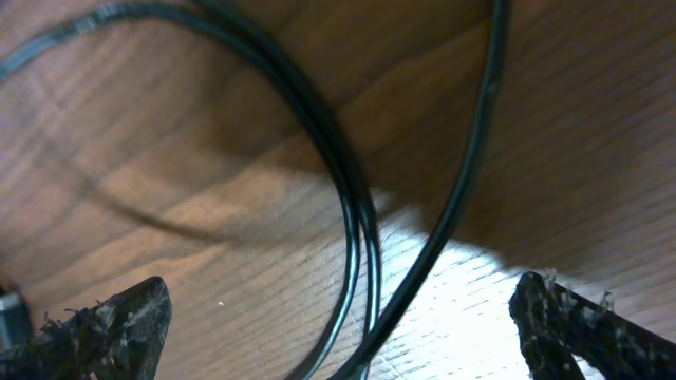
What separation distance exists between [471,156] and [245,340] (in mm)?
117

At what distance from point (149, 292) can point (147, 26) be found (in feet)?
0.305

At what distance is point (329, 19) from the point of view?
4.09 inches

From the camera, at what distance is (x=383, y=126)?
0.108m

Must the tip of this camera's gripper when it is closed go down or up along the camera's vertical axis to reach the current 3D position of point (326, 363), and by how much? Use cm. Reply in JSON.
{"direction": "down", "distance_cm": 3.6}

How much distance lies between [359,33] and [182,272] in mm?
118

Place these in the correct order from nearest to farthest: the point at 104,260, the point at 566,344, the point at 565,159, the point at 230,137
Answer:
the point at 566,344, the point at 565,159, the point at 230,137, the point at 104,260

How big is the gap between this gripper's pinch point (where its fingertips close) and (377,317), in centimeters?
3.7

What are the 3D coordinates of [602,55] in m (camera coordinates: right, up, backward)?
(0.070, 0.035, -0.089)

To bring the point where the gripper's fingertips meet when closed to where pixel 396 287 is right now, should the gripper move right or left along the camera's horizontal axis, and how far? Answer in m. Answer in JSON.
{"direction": "right", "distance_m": 0.022}

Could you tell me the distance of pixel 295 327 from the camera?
0.450ft

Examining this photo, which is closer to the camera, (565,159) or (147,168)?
(565,159)

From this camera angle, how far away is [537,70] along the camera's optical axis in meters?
0.093

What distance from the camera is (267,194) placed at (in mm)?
125

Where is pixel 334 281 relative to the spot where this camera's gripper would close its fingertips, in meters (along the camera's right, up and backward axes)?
(0.000, 0.000, -0.032)

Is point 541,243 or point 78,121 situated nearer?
point 541,243

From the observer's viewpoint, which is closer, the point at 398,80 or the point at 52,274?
the point at 398,80

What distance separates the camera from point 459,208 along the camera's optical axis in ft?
0.354

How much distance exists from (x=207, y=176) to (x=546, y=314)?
0.379 ft

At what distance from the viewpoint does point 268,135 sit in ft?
0.391

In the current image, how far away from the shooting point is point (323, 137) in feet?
0.369

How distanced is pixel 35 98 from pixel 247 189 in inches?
4.04

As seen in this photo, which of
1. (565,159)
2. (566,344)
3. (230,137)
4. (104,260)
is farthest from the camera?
(104,260)

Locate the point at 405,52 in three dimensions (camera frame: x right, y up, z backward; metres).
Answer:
(0.021, 0.040, -0.101)

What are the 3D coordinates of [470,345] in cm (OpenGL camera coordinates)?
(4.7, -5.5, -11.9)

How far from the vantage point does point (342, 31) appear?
10.4 centimetres
